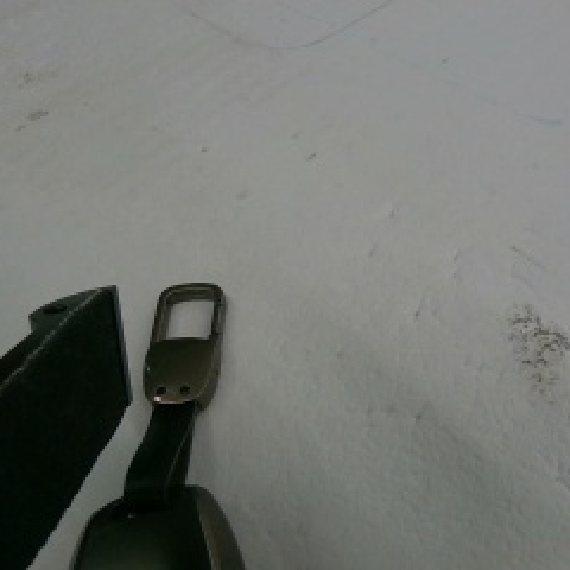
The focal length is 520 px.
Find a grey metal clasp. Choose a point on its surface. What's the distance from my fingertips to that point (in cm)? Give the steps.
Where the fingertips would meet: pixel (356, 314), depth: about 11.2 cm
Grey metal clasp: pixel (184, 359), depth: about 14.7 cm
Forward = object depth - fingertip depth = 14.7 - 11.2 = 3.5 cm
Right of the fingertips: about -4.6 cm
Down from the fingertips: about 1.5 cm
Total distance = sqrt(forward^2 + right^2 + down^2) = sqrt(3.5^2 + (-4.6)^2 + 1.5^2) = 6.0 cm
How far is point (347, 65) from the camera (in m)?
0.240
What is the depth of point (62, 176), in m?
0.204
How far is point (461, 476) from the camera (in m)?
0.133
